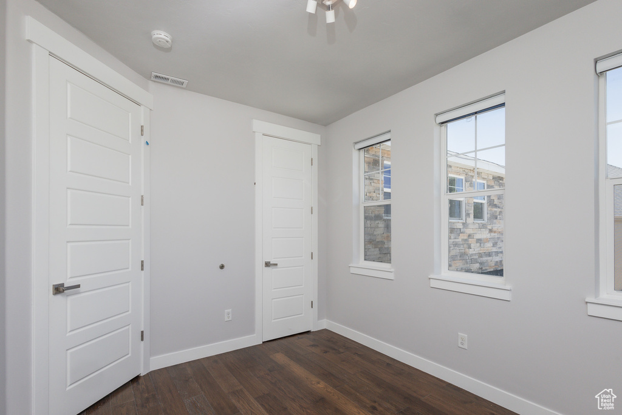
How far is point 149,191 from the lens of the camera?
3.00 metres

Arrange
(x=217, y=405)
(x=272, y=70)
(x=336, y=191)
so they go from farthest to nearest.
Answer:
1. (x=336, y=191)
2. (x=272, y=70)
3. (x=217, y=405)

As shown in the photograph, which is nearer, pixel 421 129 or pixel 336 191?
pixel 421 129

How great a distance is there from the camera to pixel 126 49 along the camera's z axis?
2.53 m

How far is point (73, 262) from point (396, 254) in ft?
9.32

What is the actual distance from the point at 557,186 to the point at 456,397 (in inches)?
70.2

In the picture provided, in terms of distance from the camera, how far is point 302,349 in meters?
3.52

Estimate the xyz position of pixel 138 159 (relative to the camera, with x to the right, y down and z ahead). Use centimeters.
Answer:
(-160, -44, 288)

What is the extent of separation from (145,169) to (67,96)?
0.87 m

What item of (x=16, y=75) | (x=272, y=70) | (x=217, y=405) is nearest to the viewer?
(x=16, y=75)

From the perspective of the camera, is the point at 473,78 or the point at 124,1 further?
the point at 473,78

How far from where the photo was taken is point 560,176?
2125 millimetres

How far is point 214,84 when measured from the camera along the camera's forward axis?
315cm

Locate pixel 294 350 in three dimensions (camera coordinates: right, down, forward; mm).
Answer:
(-186, 1599, 3461)

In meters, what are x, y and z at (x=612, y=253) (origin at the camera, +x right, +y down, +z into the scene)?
(1.92, 0.29, 1.97)

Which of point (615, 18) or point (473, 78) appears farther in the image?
point (473, 78)

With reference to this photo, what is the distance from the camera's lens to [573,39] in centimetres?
206

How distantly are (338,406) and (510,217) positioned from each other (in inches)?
77.3

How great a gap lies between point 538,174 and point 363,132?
6.47ft

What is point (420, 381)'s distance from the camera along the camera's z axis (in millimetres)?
2752

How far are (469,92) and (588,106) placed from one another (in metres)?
0.86

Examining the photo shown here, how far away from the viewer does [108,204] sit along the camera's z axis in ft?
8.36

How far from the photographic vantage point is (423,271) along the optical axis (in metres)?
3.02
